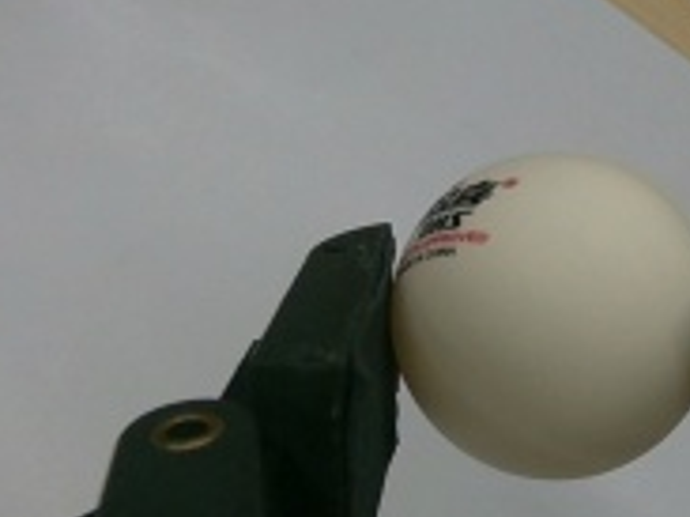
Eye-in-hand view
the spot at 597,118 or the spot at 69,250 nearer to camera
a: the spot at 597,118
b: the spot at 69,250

b

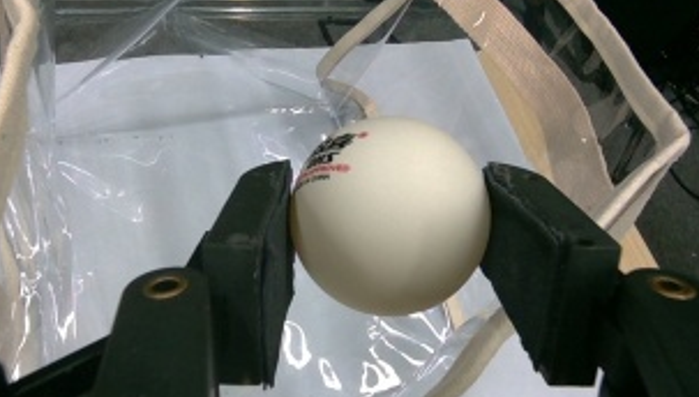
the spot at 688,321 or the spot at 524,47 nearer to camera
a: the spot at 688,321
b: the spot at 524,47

a

